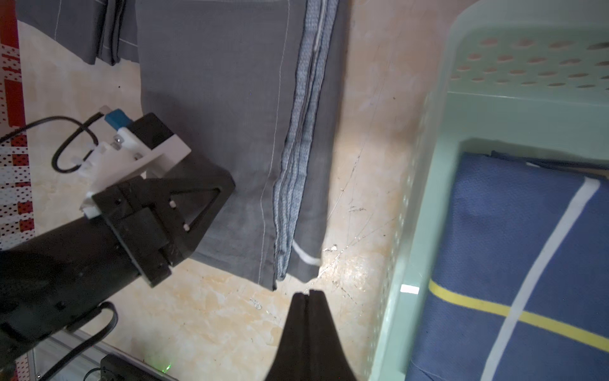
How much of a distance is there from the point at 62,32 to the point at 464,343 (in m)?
0.527

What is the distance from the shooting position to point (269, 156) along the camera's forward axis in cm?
20.6

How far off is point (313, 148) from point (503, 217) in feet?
0.509

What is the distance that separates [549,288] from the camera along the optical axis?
159mm

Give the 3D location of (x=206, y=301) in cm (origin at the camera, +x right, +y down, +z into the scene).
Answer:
(-12.4, 13.4, 27.2)

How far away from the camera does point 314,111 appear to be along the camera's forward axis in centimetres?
19.3

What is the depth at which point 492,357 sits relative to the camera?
0.579 ft

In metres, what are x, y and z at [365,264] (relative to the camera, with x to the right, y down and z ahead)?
(0.060, 0.069, 0.209)

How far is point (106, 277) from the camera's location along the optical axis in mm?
143

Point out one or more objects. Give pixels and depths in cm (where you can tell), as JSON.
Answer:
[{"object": "mint-green basket", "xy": [428, 197]}, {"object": "blue folded pillowcase", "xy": [527, 247], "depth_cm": 15.7}, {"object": "grey folded pillowcase", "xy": [223, 99], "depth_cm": 20.5}]

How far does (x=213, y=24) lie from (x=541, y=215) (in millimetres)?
300

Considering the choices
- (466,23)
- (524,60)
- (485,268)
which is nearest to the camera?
(466,23)

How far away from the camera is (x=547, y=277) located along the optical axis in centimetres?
15.8

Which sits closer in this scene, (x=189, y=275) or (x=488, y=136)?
(x=488, y=136)

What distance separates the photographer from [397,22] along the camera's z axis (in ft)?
0.582

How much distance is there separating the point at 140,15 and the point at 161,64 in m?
0.053

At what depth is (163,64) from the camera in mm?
222
